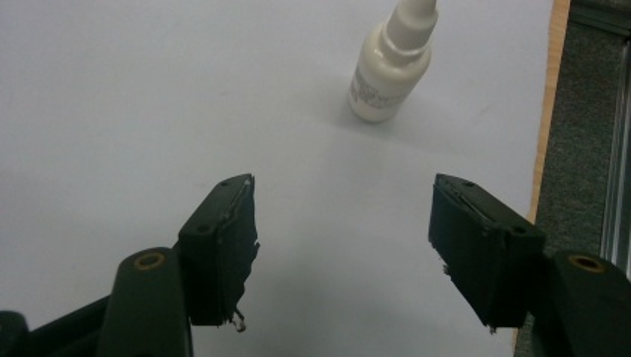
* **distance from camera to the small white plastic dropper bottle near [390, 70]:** 0.14 meters
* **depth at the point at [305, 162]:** 0.18 meters
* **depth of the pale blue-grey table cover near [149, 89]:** 0.18 meters
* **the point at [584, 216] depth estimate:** 0.85 meters
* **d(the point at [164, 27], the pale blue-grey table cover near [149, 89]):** 0.04 meters
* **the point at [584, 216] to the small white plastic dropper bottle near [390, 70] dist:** 1.00 meters
